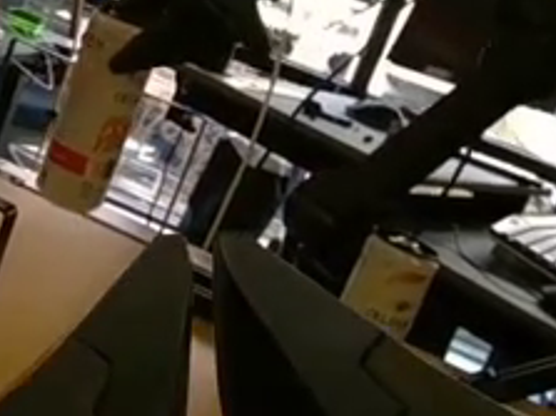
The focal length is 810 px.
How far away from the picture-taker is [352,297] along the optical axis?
0.669 m

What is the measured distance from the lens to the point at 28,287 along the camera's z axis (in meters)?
0.572

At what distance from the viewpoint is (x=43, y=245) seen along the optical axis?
649 millimetres

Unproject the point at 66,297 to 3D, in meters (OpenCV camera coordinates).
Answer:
(-0.155, 0.066, 0.582)

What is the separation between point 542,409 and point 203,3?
0.552 meters

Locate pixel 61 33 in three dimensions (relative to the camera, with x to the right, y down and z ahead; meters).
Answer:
(-0.769, -0.619, 2.764)

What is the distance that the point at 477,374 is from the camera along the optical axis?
2.521ft

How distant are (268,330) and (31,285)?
533mm

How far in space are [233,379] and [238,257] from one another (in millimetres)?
14

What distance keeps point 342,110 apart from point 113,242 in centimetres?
63.4

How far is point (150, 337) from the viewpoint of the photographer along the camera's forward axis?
7.4 centimetres

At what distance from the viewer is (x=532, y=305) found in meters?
1.026

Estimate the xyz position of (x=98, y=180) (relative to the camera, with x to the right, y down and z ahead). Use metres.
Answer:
(-0.138, -0.020, 0.608)

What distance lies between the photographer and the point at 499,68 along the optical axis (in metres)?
0.769

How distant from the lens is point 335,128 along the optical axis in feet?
3.882

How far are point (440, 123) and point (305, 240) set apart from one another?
16.3 cm

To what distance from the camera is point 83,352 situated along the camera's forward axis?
2.77 inches
